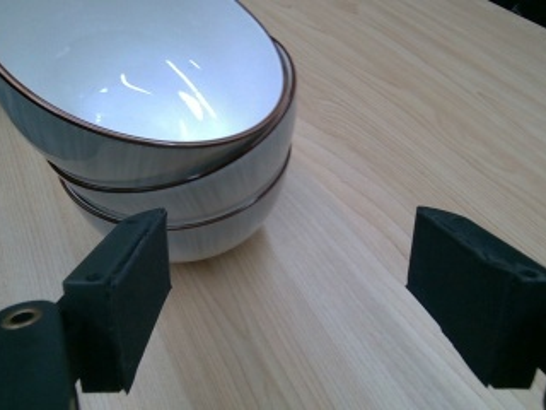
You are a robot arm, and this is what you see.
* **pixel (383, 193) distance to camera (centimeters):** 26
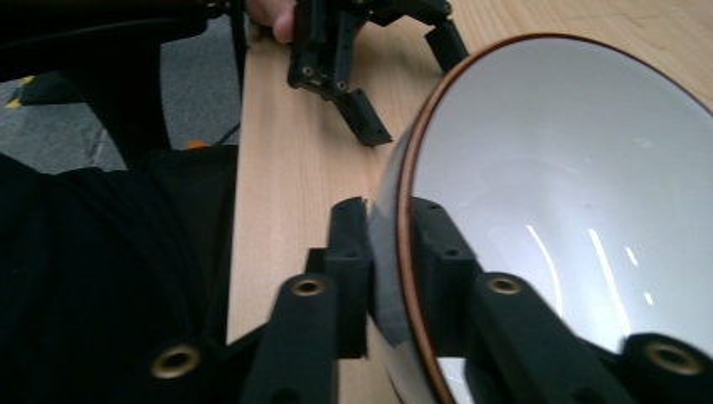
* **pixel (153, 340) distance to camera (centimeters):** 21
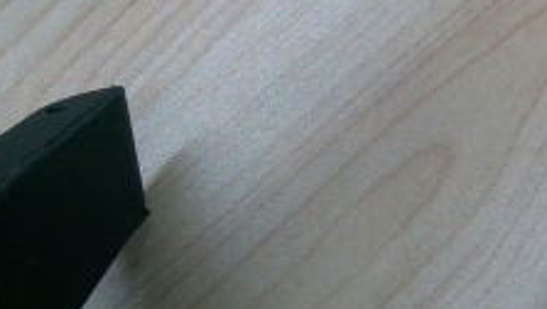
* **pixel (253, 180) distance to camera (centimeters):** 13
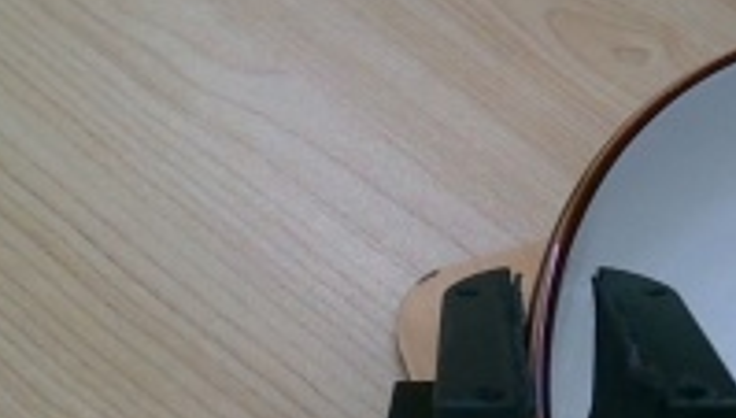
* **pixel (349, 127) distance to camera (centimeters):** 18
